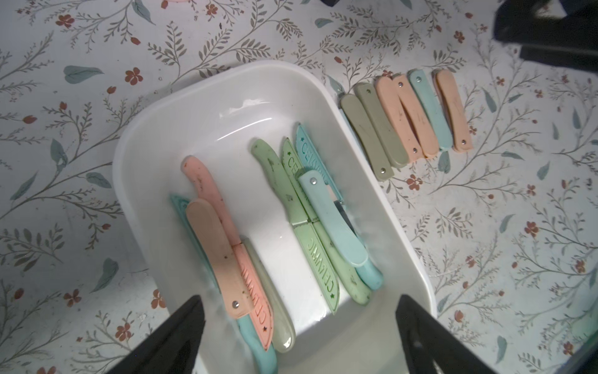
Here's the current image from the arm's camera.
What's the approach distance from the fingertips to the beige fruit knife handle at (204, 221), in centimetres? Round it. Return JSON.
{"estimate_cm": 9}
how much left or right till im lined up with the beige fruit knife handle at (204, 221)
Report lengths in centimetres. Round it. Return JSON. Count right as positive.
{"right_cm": -8}
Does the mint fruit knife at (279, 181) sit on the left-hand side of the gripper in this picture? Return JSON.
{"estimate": true}
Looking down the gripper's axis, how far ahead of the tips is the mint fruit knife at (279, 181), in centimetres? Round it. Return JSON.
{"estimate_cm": 12}
